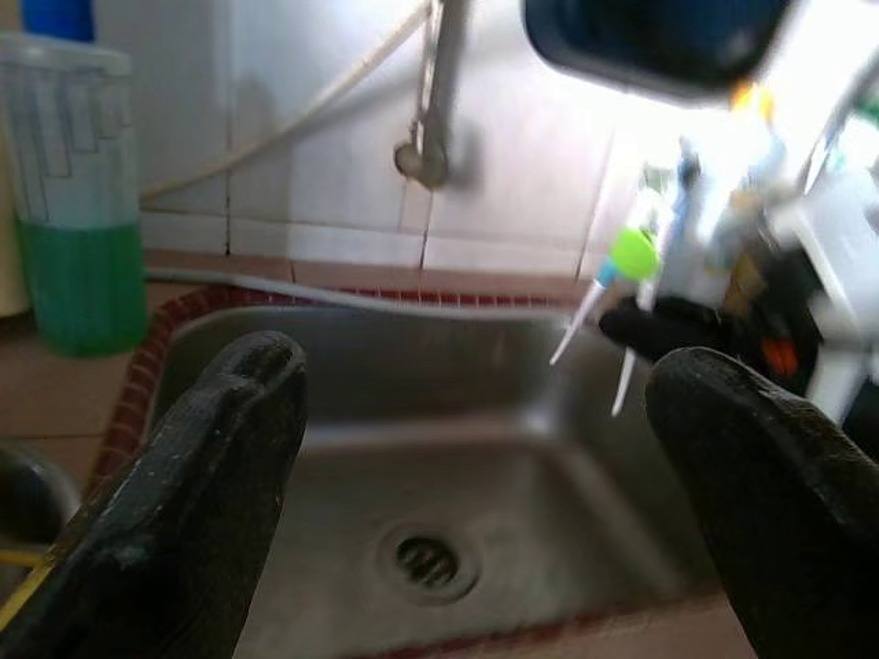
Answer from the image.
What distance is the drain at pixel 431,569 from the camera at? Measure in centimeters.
43.8
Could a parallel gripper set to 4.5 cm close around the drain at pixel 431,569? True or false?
false
